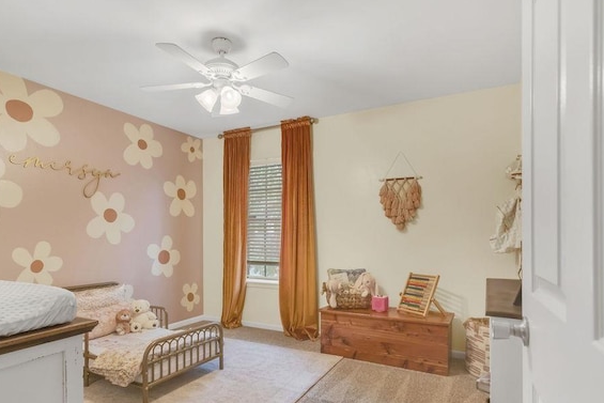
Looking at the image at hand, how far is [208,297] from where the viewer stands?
184 inches

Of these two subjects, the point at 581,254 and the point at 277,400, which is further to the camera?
the point at 277,400

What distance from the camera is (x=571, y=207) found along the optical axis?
0.51 metres

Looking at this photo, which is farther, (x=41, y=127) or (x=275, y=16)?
(x=41, y=127)

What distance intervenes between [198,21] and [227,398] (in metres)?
2.53

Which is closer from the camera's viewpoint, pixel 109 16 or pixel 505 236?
pixel 109 16

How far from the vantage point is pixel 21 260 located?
289 centimetres

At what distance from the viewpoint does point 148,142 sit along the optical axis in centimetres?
402

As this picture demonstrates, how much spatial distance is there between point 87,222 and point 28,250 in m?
0.54

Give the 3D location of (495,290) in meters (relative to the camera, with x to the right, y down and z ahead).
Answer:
(1.05, 0.48, 1.88)

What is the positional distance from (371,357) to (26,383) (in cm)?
266

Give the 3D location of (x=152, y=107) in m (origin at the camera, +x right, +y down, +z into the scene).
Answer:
(-1.55, -0.97, 3.62)

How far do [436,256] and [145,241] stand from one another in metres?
3.15

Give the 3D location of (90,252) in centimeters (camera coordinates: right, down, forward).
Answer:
(-206, 50, 339)

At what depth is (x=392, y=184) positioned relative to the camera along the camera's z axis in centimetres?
359

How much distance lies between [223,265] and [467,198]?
2.97 m

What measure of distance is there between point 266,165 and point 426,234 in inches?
80.9

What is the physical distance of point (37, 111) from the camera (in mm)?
3021

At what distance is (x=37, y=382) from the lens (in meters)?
1.10

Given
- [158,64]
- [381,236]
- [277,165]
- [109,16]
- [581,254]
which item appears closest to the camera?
[581,254]

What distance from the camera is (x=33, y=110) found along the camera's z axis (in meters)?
2.99

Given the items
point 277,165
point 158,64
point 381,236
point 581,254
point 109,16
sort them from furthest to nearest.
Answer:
point 277,165 → point 381,236 → point 158,64 → point 109,16 → point 581,254

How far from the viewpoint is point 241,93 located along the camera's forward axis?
2.44 m
